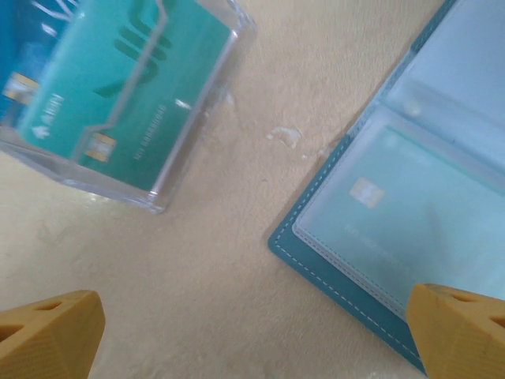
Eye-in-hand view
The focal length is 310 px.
### In a left-right flipped copy of this picture, which side would the teal-green credit card at pixel (107, 37) be on relative to the wallet, right or left?
(A) left
(B) right
B

### From the camera's view, does putting your hand on the right side of the teal-green credit card at pixel (107, 37) and pushing move the teal-green credit card at pixel (107, 37) toward the wallet?
(A) yes
(B) no
B

